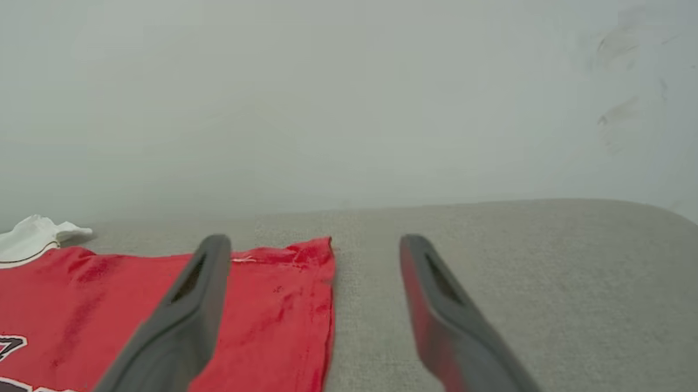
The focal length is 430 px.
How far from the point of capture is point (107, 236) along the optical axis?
42.3 centimetres

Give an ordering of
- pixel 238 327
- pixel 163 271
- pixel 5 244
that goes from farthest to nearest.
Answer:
1. pixel 5 244
2. pixel 163 271
3. pixel 238 327

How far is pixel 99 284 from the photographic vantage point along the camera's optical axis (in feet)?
1.082

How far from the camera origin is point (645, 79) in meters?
0.554

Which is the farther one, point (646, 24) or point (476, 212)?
point (646, 24)

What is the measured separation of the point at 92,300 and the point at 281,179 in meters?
0.335

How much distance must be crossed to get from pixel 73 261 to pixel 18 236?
0.495 ft

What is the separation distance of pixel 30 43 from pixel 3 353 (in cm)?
43.6

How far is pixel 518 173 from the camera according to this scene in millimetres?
610

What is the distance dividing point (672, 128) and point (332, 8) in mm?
460

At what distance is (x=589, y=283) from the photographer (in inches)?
12.49

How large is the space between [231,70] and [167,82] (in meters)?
0.089

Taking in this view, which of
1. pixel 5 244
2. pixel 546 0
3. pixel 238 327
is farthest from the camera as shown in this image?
pixel 546 0

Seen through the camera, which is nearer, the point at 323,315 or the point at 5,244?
the point at 323,315

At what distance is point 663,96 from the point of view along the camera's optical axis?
22.15 inches

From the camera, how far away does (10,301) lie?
1.036 ft

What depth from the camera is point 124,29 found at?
51.5 cm

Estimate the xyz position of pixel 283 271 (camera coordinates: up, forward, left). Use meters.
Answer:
(-0.059, 0.330, 0.052)

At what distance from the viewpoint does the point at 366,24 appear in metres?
0.520

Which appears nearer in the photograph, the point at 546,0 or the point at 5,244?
the point at 5,244

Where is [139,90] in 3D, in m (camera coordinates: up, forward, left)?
(0.142, 0.550, 0.279)

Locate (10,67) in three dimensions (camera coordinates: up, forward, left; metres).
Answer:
(0.175, 0.533, 0.455)

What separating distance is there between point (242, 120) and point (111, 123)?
0.615ft
